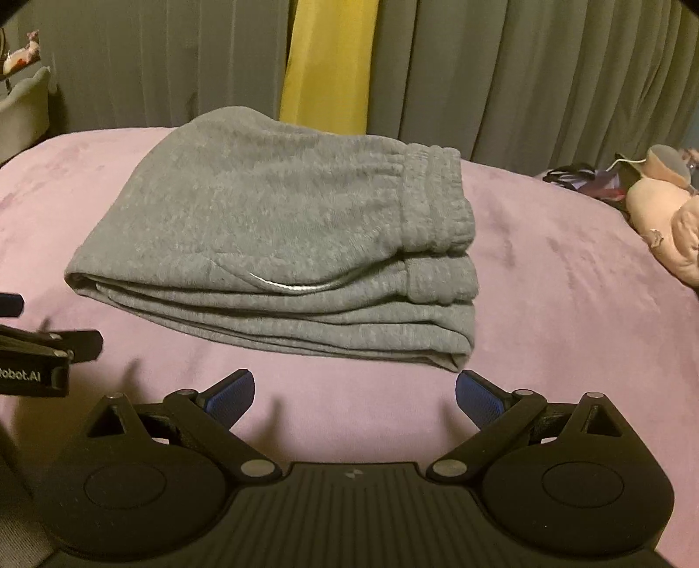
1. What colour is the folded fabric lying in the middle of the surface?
Grey
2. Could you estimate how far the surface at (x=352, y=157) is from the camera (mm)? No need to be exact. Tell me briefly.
Maybe 294 mm.
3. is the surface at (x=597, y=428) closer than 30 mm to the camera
nope
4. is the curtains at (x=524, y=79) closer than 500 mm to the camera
nope
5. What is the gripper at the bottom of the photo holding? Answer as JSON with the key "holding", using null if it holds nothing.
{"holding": null}
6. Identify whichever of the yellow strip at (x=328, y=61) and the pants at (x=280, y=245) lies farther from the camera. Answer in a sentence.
I'd go with the yellow strip.
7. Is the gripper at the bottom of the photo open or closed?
Open
